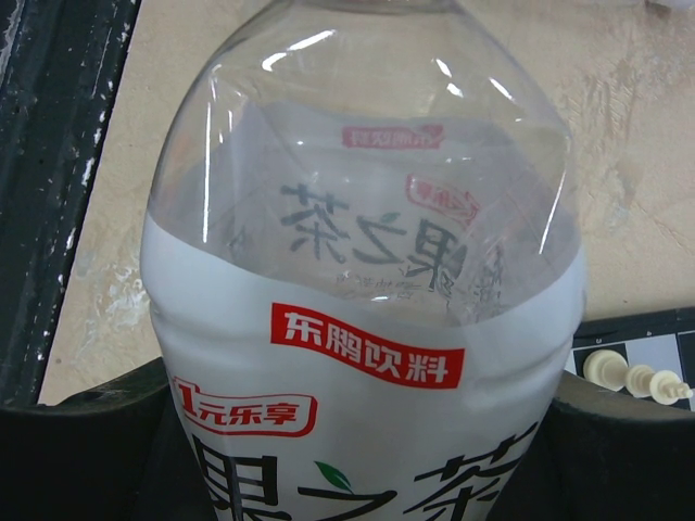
Find how much deeper point (x=665, y=162) is than point (x=267, y=383) in this image.
A: 238 mm
B: 412 mm
A
Find how much deeper the bottle at pixel (x=364, y=216) is than point (x=321, y=475) in this image.
A: 207 mm
B: 101 mm
C: 50 mm
A
Looking at this photo, what's the depth of point (x=87, y=37)?
A: 268 mm
B: 487 mm
C: 885 mm
A
I need the actual distance from the bottle at pixel (x=364, y=216) to point (x=326, y=192), not the on-screen one.
A: 116 mm
B: 28 mm
C: 235 mm
D: 57 mm
B
What's the camera's distance to point (x=526, y=88)?
A: 1231 mm
B: 294 mm
C: 601 mm
D: 144 mm
B
What distance is point (x=326, y=192) from the camera at?
A: 271 mm
B: 138 mm
A
Camera-to-point (x=112, y=168) range?
A: 579 mm
B: 124 mm
C: 268 mm
D: 57 mm
C
Distance from point (x=665, y=162) to point (x=112, y=168)?
A: 375 mm
B: 610 mm
A
